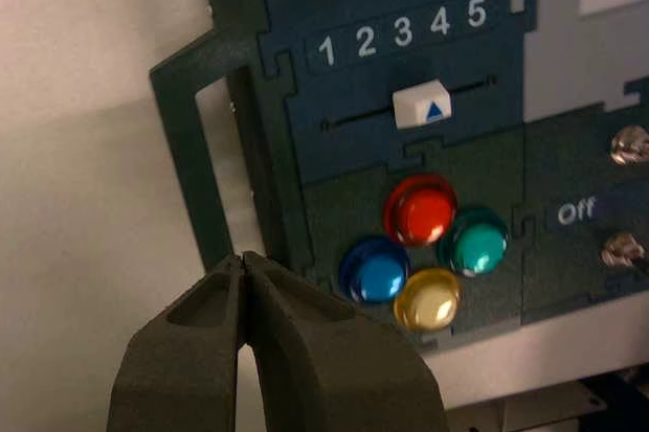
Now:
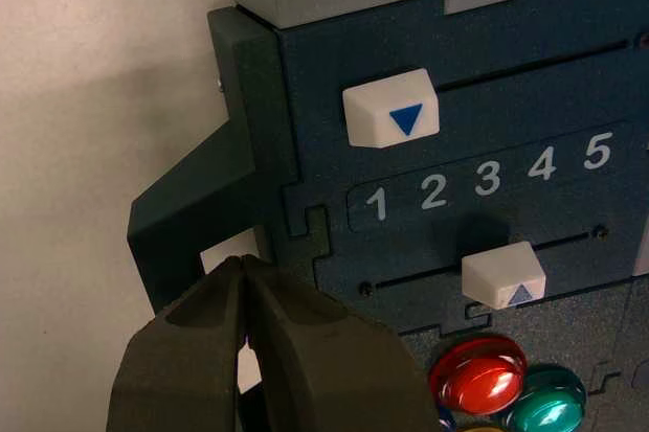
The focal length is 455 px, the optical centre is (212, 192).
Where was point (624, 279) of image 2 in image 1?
[517, 125]
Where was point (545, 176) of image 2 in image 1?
[443, 31]
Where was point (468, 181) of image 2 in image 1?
[389, 33]
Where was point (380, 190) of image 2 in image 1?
[328, 39]
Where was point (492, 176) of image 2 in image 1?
[406, 29]
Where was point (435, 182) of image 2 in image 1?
[366, 33]
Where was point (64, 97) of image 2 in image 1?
[90, 32]
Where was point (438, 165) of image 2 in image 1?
[366, 19]
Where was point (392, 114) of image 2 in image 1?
out of view
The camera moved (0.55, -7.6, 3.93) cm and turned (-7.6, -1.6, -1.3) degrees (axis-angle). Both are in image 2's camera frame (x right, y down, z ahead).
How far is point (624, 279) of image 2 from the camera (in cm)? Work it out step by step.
In image 1: (517, 125)
Lens distortion: small
Corrected for the turn = (517, 125) rotated by (7.6, 1.6, 1.3) degrees = (547, 67)
Shift in y = 67 - 279 = -212 px
Pixels from centre = 67 - 192 = -125 px
Depth = (focal length · move down - pixels from centre · move ahead) / shift = (455 · (-7.6) - (-125) · 3.93) / (-212) = (-3458 - (-491.25)) / (-212) = -2966.75 / (-212) = 14.0 cm
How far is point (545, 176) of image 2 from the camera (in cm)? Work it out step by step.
In image 1: (443, 31)
Lens distortion: small
Corrected for the turn = (443, 31) rotated by (7.6, 1.6, 1.3) degrees = (478, -38)
Shift in y = -38 - 176 = -214 px
Pixels from centre = -38 - 192 = -230 px
Depth = (focal length · move down - pixels from centre · move ahead) / shift = (455 · (-7.6) - (-230) · 3.93) / (-214) = (-3458 - (-903.9)) / (-214) = -2554.1 / (-214) = 11.9 cm
